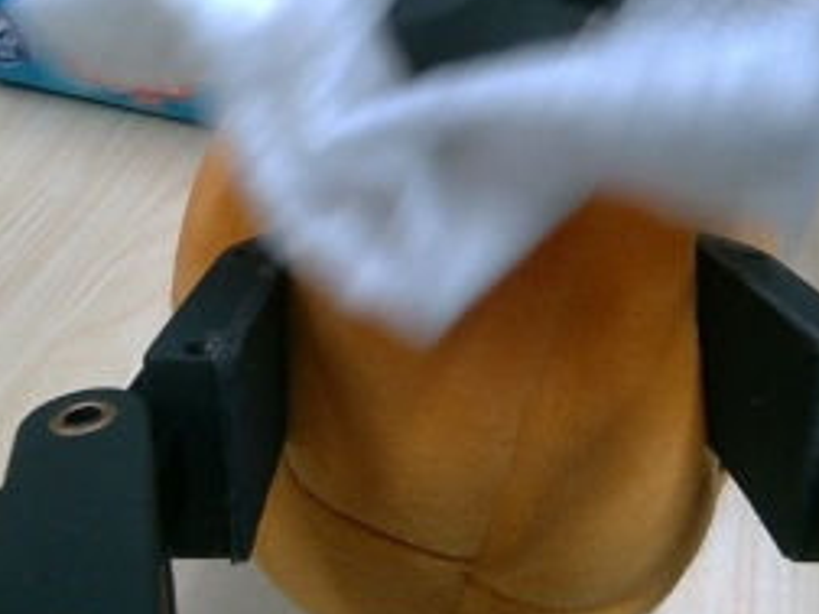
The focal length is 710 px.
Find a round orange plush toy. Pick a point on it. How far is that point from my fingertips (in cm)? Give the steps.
Where the fingertips would meet: pixel (485, 281), depth ≈ 11.4 cm
Round orange plush toy: pixel (495, 488), depth ≈ 8.4 cm
Ahead = object depth - fingertip depth = 8.4 - 11.4 = -3.0 cm
Right of the fingertips ≈ -0.1 cm
Down from the fingertips ≈ 2.3 cm
Distance = √(ahead² + right² + down²) = √((-3.0)² + (-0.1)² + 2.3²) = 3.8 cm
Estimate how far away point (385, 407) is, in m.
0.086
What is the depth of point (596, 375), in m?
0.084
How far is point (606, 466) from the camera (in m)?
0.084
